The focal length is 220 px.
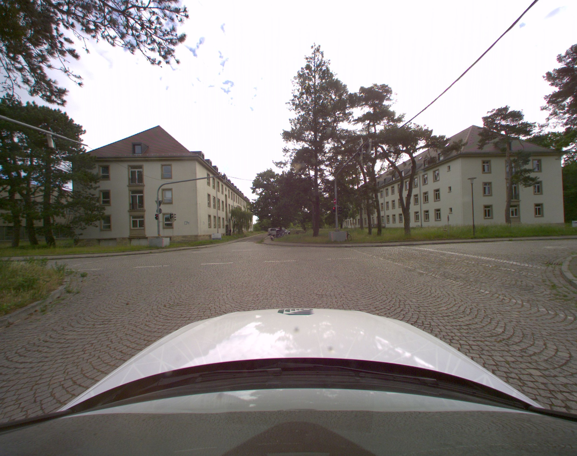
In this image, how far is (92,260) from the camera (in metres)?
13.3

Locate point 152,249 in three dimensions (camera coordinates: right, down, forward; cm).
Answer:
(-1308, 210, 2010)

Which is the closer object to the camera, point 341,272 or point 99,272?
point 341,272

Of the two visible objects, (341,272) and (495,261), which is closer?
(341,272)

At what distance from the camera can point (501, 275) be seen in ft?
21.2

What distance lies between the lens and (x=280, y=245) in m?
21.4

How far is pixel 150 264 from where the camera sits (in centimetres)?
1065

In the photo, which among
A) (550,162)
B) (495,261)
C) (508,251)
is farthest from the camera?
(550,162)

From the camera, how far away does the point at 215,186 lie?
40.2m

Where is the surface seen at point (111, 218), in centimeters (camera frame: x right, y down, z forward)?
(-2518, -110, 2997)

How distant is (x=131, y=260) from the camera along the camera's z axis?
40.2 ft

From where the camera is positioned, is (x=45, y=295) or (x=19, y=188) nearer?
(x=45, y=295)

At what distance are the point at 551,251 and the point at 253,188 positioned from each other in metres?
36.3

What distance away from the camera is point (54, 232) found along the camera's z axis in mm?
22510

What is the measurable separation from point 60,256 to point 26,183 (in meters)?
11.5

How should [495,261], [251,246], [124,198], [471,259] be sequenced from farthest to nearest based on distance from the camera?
1. [124,198]
2. [251,246]
3. [471,259]
4. [495,261]

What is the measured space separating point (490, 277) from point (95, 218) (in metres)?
34.8

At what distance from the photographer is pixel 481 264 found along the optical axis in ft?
26.8

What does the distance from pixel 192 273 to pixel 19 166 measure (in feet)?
88.0

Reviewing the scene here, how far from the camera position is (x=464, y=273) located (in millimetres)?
6890

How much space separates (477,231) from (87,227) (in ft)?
155

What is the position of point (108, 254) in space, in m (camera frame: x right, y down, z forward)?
(-15.02, 2.23, 17.67)

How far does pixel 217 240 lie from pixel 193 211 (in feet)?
19.7
